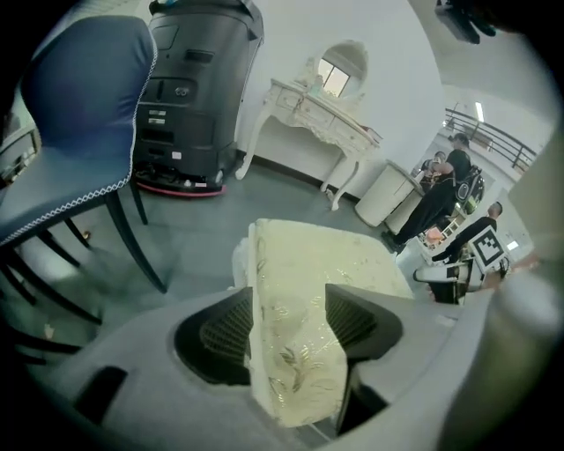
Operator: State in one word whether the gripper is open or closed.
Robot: Open
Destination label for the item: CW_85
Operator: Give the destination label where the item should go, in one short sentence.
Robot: The item should go to the destination labelled CW_85.
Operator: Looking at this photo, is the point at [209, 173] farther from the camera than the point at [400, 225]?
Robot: No.
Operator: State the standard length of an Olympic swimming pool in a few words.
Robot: 50 metres long
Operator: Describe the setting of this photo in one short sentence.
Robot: It is an indoor room with a dark greenish-grey floor, white walls and assorted furniture and equipment.
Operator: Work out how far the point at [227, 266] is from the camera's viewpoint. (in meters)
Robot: 0.528
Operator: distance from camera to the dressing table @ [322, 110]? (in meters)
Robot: 0.725
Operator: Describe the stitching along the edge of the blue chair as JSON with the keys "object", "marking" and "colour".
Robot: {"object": "blue chair", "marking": "decorative stitching along the edge", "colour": "white"}
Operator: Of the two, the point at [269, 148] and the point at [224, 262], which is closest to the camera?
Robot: point at [224, 262]
